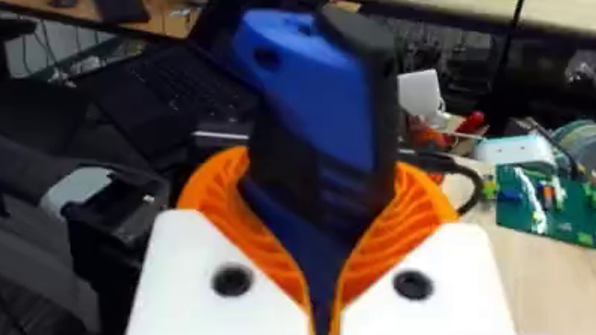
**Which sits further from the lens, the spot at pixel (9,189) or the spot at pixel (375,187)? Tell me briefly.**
The spot at pixel (9,189) is further away.

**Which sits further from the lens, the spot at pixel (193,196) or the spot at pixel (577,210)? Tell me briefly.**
The spot at pixel (577,210) is further away.

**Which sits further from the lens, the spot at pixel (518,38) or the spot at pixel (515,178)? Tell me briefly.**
The spot at pixel (518,38) is further away.

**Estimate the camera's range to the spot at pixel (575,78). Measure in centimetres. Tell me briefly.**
254.1 cm from the camera.

